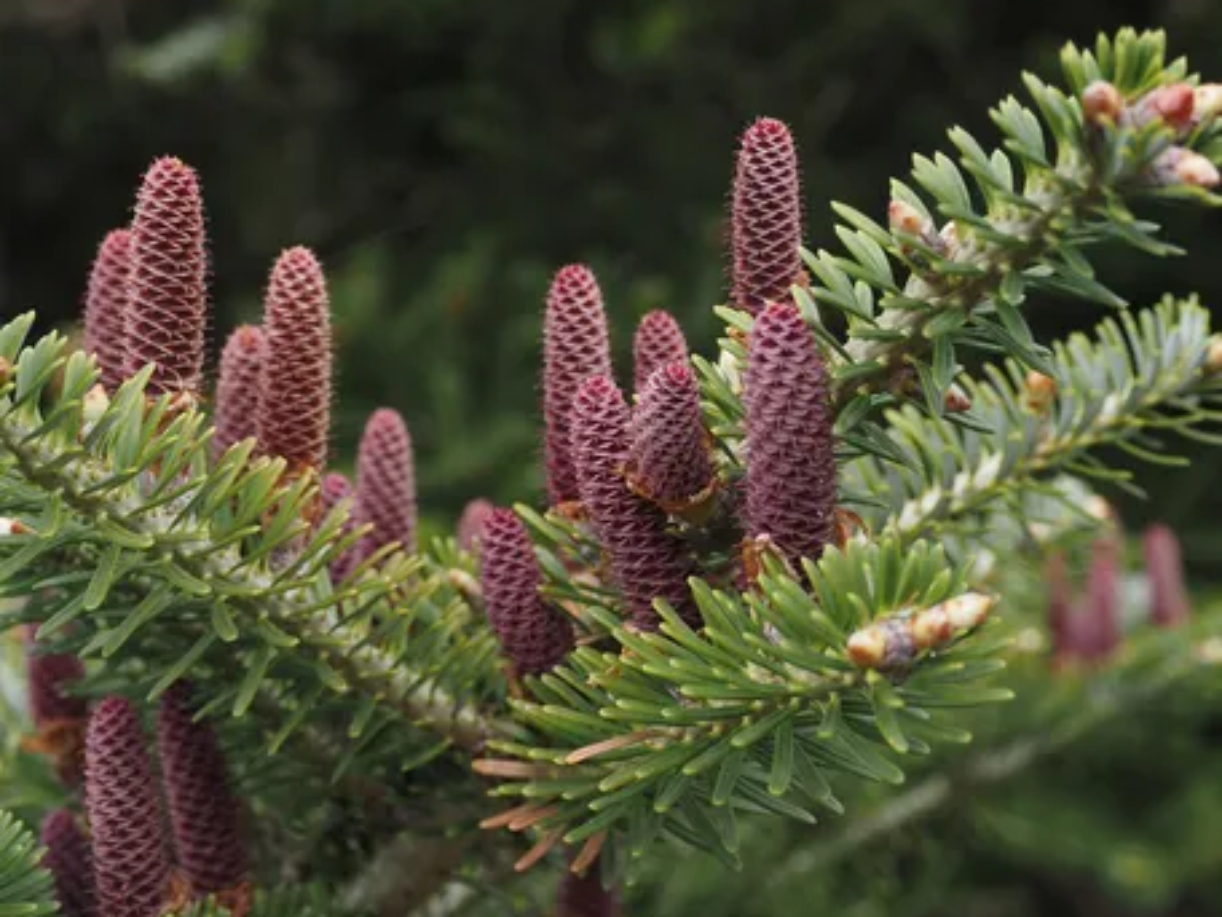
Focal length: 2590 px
How wide do my fingers need to spread to hold the fir branch at column 746, row 703? Measure in centimetres. -> 4.5 centimetres
How wide do my fingers need to spread to hold the elongated cone at column 789, row 438? Measure in centimetres. -> 1.6 centimetres
Please tell me the depth of the fir branch at column 746, row 703 as seen from the camera. Measure in centimetres. -> 46.6 centimetres
What's the physical length of the elongated cone at column 789, row 438? Measure in centimetres. -> 4.7 centimetres
